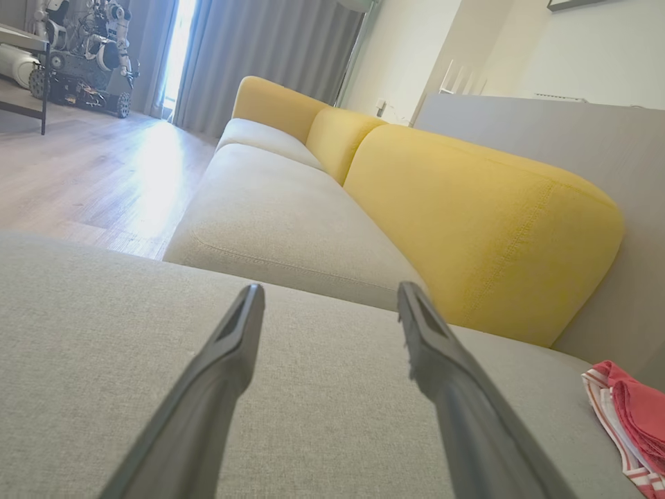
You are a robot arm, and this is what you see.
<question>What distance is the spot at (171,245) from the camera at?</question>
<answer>around 63.1 centimeters</answer>
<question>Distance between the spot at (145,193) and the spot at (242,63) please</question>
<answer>around 228.9 centimeters</answer>
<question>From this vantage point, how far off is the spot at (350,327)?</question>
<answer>around 41.9 centimeters</answer>
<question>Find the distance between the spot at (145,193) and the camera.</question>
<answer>around 153.8 centimeters</answer>
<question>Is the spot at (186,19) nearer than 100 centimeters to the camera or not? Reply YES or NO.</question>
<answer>NO</answer>
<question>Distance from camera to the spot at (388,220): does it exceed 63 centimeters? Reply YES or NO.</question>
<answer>YES</answer>
